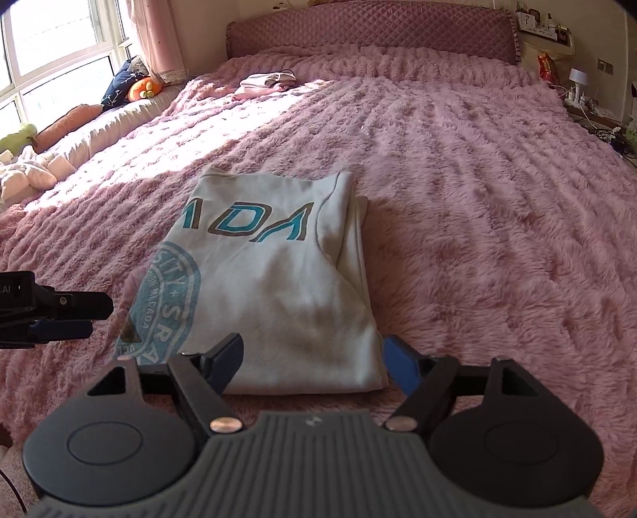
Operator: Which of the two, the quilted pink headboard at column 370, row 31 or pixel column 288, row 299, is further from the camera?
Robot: quilted pink headboard at column 370, row 31
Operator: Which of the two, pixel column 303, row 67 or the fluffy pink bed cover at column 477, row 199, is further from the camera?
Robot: pixel column 303, row 67
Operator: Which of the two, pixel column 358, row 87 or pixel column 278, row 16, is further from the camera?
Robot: pixel column 278, row 16
